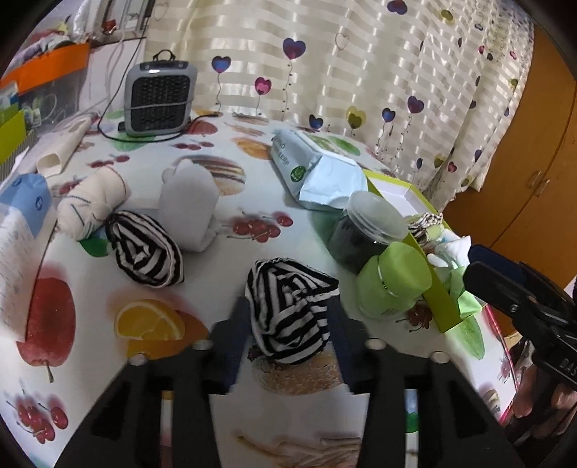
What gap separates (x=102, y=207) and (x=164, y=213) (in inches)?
2.60

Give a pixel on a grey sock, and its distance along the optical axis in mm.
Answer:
(187, 208), 161 mm

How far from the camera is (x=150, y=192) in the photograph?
20.9 cm

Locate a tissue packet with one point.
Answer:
[21,230]

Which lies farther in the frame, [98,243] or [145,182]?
[145,182]

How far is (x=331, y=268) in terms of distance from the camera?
21.9 centimetres

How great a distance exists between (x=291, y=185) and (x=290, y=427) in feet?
0.824

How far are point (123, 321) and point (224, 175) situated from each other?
8.30 inches

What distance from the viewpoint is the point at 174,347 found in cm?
12.3

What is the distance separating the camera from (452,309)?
0.622ft

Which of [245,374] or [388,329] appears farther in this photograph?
[388,329]

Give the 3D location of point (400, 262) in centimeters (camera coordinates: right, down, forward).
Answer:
(8.9, 1.4, 16.1)

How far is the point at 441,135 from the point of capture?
650 millimetres

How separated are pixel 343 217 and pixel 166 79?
32.0cm

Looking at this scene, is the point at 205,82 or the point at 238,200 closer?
the point at 238,200

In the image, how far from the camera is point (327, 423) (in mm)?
116

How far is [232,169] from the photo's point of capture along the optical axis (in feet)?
0.929

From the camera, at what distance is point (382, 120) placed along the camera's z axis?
0.551 m

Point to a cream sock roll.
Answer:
(89,205)

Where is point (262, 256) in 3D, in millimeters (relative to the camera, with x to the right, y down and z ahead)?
(-23, 10, 201)
